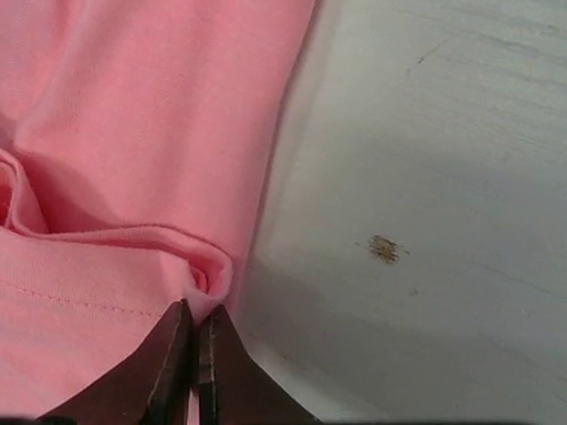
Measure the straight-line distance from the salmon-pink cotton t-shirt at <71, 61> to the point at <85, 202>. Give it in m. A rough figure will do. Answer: Best guess: 0.04 metres.
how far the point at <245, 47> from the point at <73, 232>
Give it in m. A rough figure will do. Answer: Just about 0.06 metres.
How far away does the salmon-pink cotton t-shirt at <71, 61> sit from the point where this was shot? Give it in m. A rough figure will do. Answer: The depth is 0.14 metres.
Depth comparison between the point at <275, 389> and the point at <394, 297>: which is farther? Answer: The point at <394, 297> is more distant.
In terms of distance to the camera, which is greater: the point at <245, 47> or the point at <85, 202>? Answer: The point at <85, 202> is farther.
